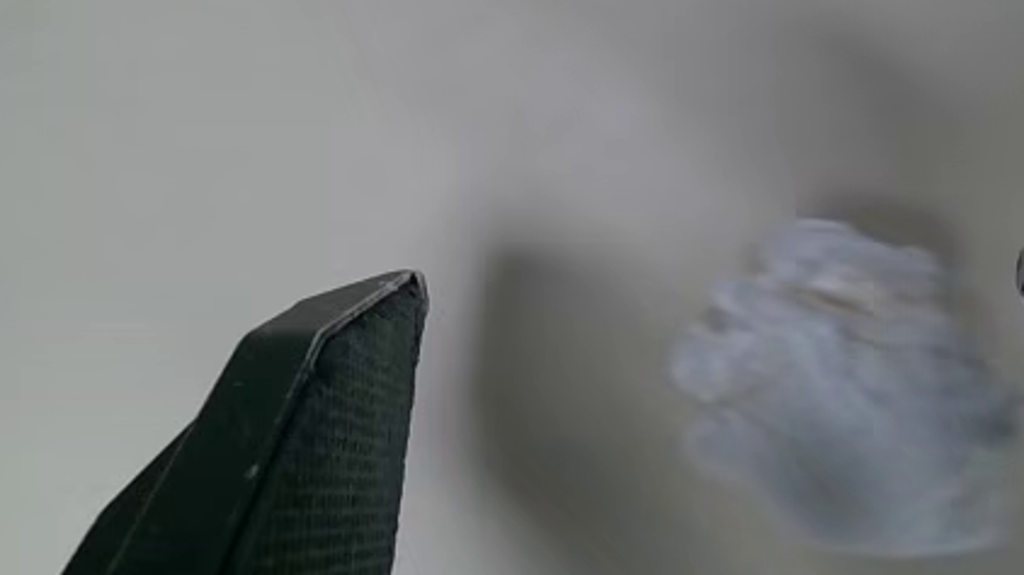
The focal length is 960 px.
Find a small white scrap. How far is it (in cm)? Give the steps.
Location: (852, 406)
Edge pixels: (674, 369), (1016, 404)
Span in pixels = sqrt((1016 - 674)^2 + (404 - 369)^2) = 344 px
Real span ≈ 4.0 cm
Depth = focal length * real span / span in pixels = 960 * 4.0 / 344 = 11.2 cm
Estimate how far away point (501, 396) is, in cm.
12.1
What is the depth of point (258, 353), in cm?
7.1
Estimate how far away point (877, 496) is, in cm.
11.0
